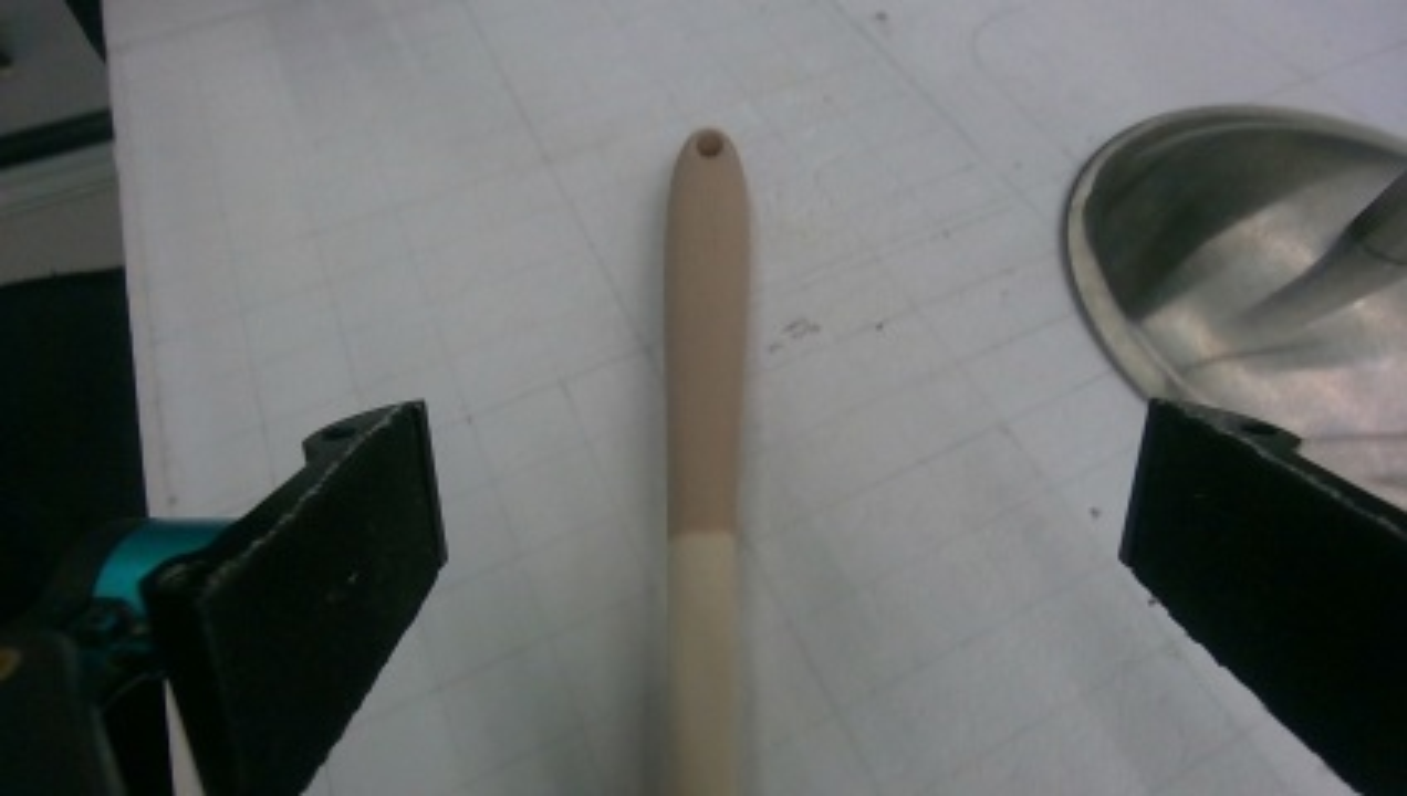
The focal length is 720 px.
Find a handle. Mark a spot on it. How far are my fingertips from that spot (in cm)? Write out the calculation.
Where the fingertips would meet: at (760, 439), depth: about 11.2 cm
Handle: at (705, 416), depth: about 16.1 cm
Forward = object depth - fingertip depth = 16.1 - 11.2 = 4.9 cm
Right of the fingertips: about -0.8 cm
Down from the fingertips: about -0.2 cm
Total distance = sqrt(forward^2 + right^2 + down^2) = sqrt(4.9^2 + (-0.8)^2 + (-0.2)^2) = 5.0 cm
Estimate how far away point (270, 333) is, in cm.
19.3
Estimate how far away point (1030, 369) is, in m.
0.186
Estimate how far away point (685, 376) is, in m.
0.168
